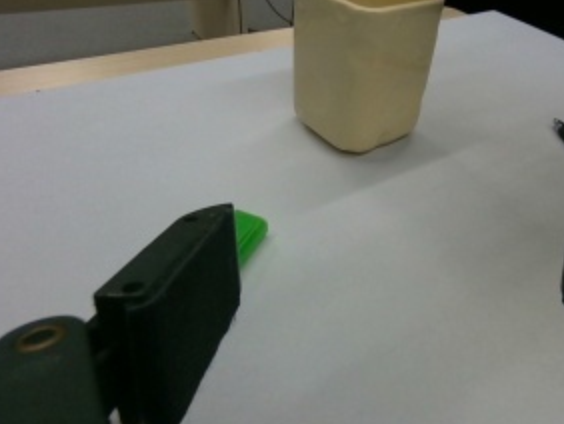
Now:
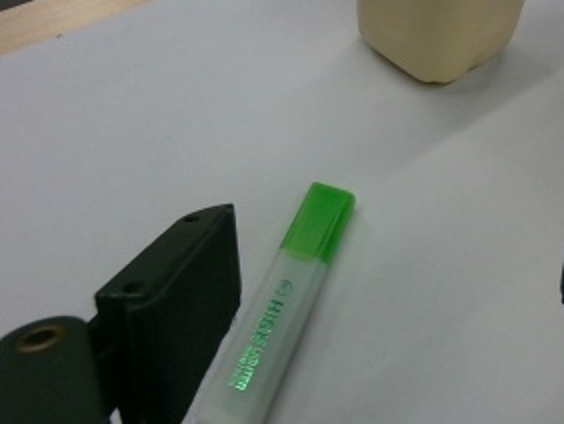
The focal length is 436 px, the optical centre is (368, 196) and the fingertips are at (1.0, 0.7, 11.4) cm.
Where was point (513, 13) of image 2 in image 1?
[414, 106]
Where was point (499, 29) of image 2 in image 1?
[402, 116]
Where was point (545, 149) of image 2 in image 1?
[435, 205]
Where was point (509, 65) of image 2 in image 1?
[412, 145]
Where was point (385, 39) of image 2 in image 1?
[312, 115]
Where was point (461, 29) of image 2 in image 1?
[367, 106]
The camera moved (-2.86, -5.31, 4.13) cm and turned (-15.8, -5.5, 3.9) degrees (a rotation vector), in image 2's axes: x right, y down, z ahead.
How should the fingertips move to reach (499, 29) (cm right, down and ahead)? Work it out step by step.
Match in image 1: (402, 116)
Lens distortion: small
Corrected for the turn = (402, 116) rotated by (15.8, 5.5, -3.9) degrees = (440, -24)
Shift in x = 440 - 499 = -59 px
Pixels from centre = 440 - 368 = 72 px
Depth = (focal length · move right - pixels from centre · move ahead) / shift = (436 · (-2.86) - 72 · 4.13) / (-59) = (-1246.96 - 297.36) / (-59) = -1544.32 / (-59) = 26.2 cm
Right of the camera = (x - centre x) · depth / focal length = (499 - 368) · 26.2 / 436 = 7.9 cm
Down from the camera = (y - centre y) · depth / focal length = (29 - 196) · 26.2 / 436 = -10.0 cm
From the fingertips = (right, down, depth) - fingertips = (7.9, -10.0, 26.2) - (1.0, 0.7, 11.4) = (6.9, -10.7, 14.8) cm
Between the fingers? no
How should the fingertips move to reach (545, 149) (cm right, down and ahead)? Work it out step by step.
Match in image 1: (435, 205)
Lens distortion: small
Corrected for the turn = (435, 205) rotated by (15.8, 5.5, -3.9) degrees = (478, 75)
Shift in y = 75 - 149 = -74 px
Pixels from centre = 75 - 196 = -121 px
Depth = (focal length · move down - pixels from centre · move ahead) / shift = (436 · (-5.31) - (-121) · 4.13) / (-74) = (-2315.16 - (-499.73)) / (-74) = -1815.43 / (-74) = 24.5 cm
Right of the camera = (x - centre x) · depth / focal length = (545 - 368) · 24.5 / 436 = 9.9 cm
Down from the camera = (y - centre y) · depth / focal length = (149 - 196) · 24.5 / 436 = -2.6 cm
From the fingertips = (right, down, depth) - fingertips = (9.9, -2.6, 24.5) - (1.0, 0.7, 11.4) = (8.9, -3.3, 13.1) cm
Between the fingers? no
